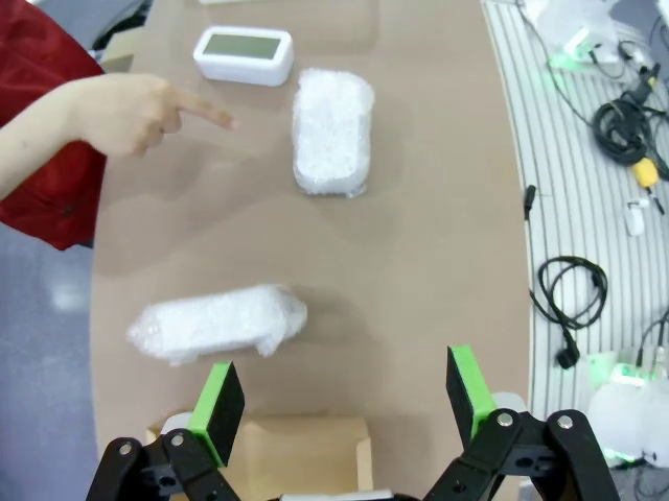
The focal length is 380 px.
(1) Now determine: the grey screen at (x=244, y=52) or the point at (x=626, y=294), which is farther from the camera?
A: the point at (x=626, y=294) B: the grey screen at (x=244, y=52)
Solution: A
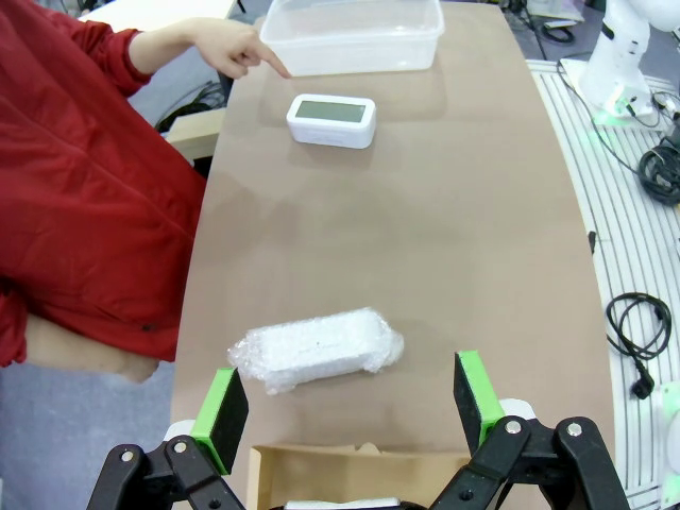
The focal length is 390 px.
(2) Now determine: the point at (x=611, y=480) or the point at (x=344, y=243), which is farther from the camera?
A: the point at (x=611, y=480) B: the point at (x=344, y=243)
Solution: B
